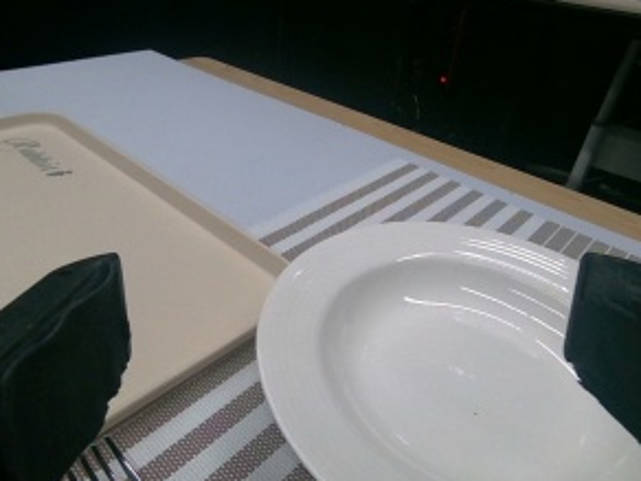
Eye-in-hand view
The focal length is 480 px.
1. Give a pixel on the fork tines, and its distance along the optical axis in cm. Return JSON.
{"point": [102, 475], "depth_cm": 19}
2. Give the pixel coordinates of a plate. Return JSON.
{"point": [451, 363]}
